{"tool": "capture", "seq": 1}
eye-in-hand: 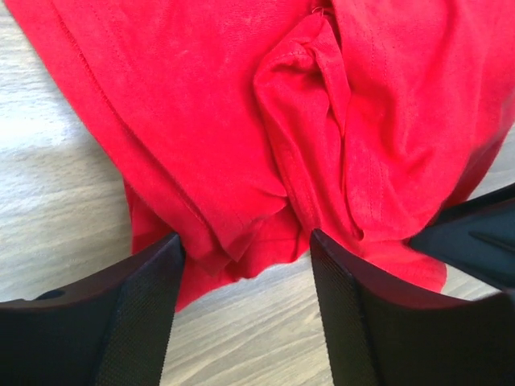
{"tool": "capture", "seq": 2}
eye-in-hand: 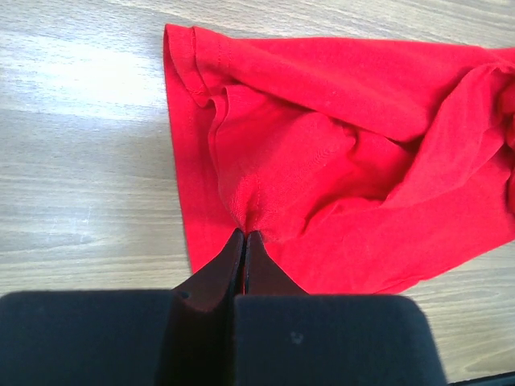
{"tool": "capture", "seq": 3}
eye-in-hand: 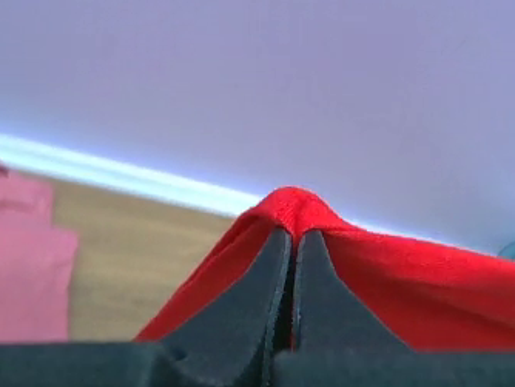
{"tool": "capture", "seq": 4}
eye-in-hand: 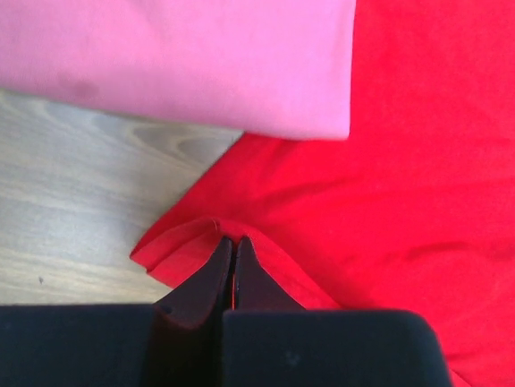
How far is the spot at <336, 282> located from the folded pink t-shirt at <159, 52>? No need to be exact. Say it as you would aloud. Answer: Eight inches.
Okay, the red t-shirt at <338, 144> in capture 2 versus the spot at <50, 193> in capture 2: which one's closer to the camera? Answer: The spot at <50, 193> in capture 2.
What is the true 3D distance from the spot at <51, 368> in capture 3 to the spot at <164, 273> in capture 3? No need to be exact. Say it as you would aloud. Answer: Twenty-seven inches.
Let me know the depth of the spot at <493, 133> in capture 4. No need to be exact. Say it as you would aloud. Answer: Eleven inches.
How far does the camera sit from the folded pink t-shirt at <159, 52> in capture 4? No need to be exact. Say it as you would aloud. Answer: Six inches.
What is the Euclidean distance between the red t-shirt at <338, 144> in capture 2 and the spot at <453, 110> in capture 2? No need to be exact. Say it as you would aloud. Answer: Four inches.
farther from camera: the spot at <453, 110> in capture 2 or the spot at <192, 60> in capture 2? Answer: The spot at <453, 110> in capture 2.
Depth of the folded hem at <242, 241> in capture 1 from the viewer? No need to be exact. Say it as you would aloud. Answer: Six inches.
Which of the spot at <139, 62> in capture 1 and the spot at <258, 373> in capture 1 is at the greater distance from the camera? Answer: The spot at <258, 373> in capture 1.
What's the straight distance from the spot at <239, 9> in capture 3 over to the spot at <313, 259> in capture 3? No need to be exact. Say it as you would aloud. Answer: Twenty inches.
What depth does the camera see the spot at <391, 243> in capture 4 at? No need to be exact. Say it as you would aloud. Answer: Eleven inches.
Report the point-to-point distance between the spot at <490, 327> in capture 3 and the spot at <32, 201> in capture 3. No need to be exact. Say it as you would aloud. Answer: Twenty-two inches.
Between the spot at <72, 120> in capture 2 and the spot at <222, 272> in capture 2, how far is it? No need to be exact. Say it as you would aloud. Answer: Six inches.
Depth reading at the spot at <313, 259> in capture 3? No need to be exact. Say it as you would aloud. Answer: Five inches.
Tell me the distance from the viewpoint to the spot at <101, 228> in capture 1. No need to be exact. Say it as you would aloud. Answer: Six inches.
